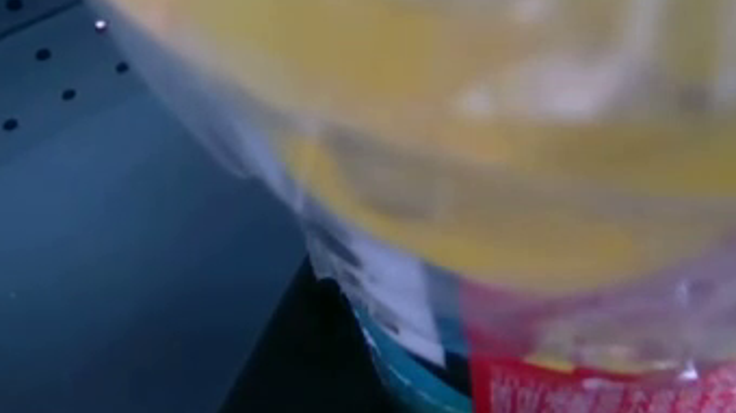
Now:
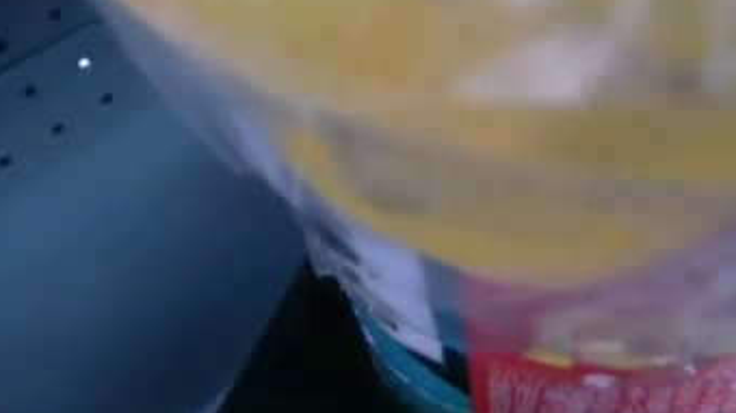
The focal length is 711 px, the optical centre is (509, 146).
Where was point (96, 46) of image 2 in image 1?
hidden
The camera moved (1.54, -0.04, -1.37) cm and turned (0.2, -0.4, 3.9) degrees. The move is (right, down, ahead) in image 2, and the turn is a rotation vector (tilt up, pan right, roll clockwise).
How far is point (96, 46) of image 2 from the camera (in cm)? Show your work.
Same point in image 1: hidden, so can't triangulate
Estimated depth ≈ 31.5 cm
